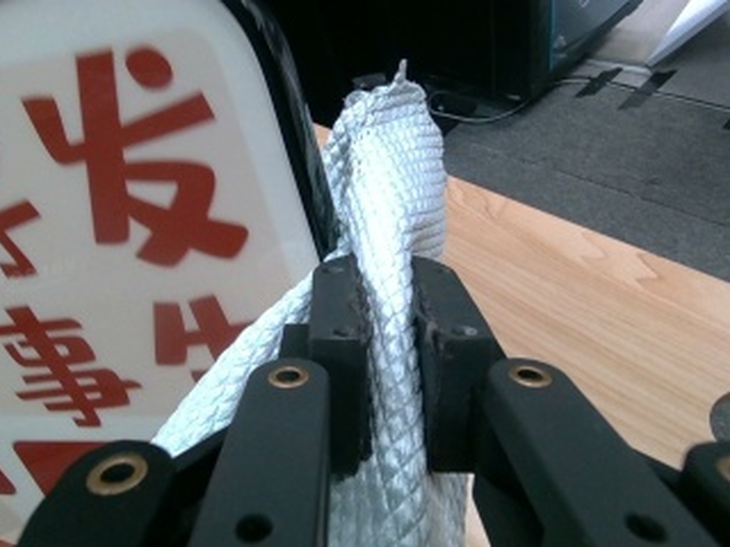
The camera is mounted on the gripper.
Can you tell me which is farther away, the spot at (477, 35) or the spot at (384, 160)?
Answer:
the spot at (477, 35)
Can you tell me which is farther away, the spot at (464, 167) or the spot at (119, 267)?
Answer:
the spot at (464, 167)
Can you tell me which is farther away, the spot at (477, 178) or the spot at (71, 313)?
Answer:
the spot at (477, 178)
